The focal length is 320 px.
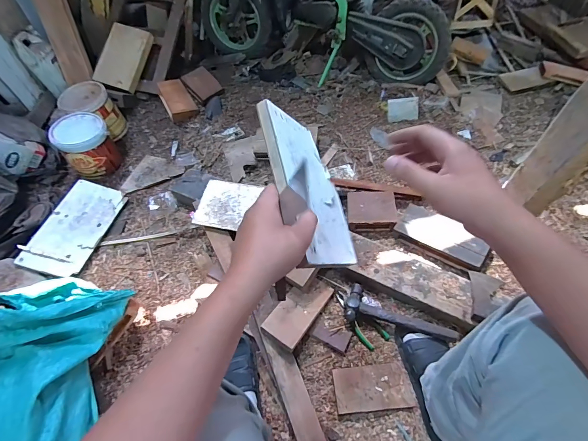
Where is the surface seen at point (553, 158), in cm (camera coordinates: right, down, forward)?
(57.4, -13.6, 69.3)

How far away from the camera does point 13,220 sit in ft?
3.63

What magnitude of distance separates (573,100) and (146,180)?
50.09 inches

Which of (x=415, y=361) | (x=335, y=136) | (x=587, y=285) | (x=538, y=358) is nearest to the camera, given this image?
(x=587, y=285)

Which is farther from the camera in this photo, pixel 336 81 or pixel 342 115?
pixel 336 81

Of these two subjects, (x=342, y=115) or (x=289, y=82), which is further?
(x=289, y=82)

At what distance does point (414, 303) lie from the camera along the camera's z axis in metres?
0.85

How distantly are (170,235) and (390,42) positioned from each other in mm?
1200

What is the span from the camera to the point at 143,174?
1.23 meters

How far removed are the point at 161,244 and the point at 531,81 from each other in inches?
65.65

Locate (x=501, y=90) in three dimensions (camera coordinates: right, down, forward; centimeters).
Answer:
(91.3, -57.2, 138.3)

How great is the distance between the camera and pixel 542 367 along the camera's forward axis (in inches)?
13.93

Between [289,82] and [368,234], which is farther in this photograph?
[289,82]

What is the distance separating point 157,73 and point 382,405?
1548 mm

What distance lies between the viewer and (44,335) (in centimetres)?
66.3

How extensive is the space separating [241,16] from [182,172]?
874 millimetres

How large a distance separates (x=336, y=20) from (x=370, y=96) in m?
0.35

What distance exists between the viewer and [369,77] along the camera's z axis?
5.064 feet

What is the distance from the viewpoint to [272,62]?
1.66 m

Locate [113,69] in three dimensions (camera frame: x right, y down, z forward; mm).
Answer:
(-802, -675, 1424)

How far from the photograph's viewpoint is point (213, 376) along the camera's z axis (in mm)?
279

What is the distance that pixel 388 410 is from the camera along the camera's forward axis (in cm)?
74.3

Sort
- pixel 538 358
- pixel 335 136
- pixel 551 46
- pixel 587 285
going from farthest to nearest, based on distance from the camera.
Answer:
pixel 551 46
pixel 335 136
pixel 538 358
pixel 587 285
